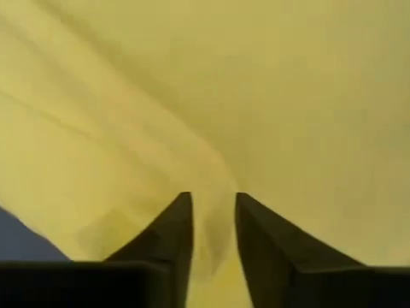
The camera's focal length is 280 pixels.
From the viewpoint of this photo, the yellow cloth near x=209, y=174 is 15.8 cm away.
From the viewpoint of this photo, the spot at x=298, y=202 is 15.4 cm away.
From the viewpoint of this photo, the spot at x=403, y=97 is 13.2 cm away.
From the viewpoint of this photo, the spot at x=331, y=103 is 13.8 cm away.
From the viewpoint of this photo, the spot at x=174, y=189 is 17.5 cm away.
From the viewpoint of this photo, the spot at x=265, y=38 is 14.5 cm away.
